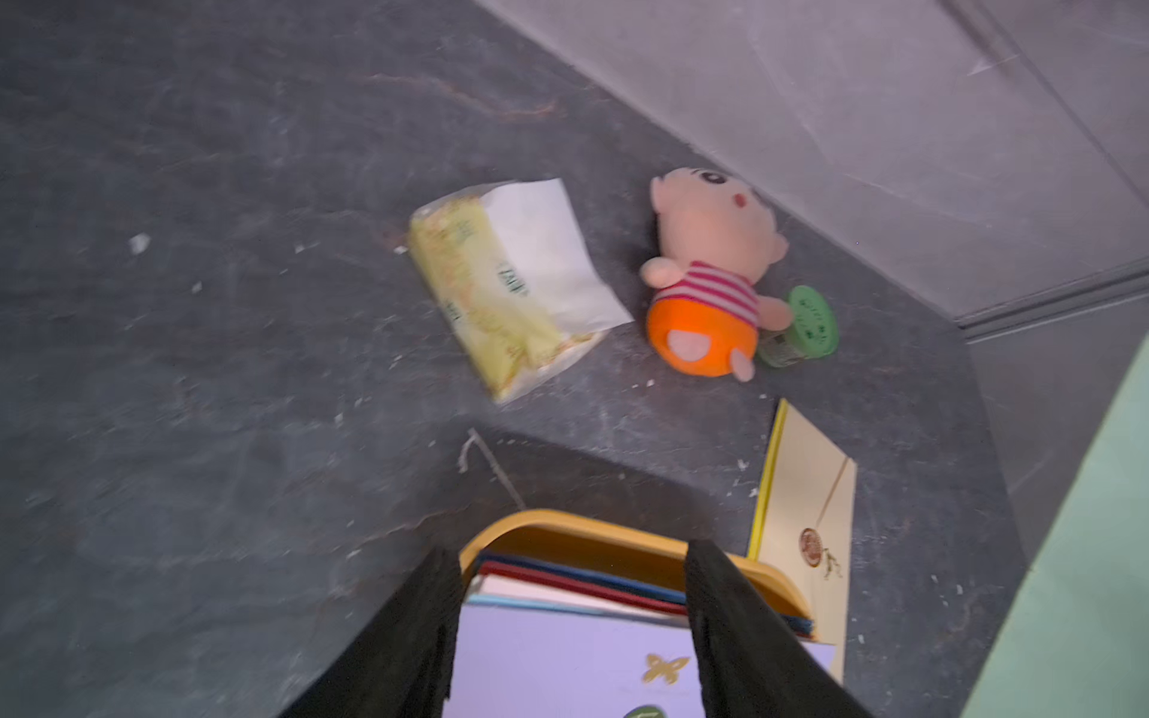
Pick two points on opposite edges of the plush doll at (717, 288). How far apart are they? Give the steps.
True size ≈ 15.4 cm
Opposite edges: (707, 375), (730, 177)
Size in pixels = √((730 - 707)² + (375 - 177)²) = 199 px
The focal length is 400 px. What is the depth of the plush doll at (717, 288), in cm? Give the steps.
Distance from the camera = focal length × true size / size in pixels = 400 × 15.4 / 199 = 31.0 cm
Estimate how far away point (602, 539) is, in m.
0.212
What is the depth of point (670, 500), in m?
0.314
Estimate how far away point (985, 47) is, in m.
0.391
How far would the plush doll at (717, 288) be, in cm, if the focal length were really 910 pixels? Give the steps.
Distance from the camera = focal length × true size / size in pixels = 910 × 15.4 / 199 = 70.4 cm
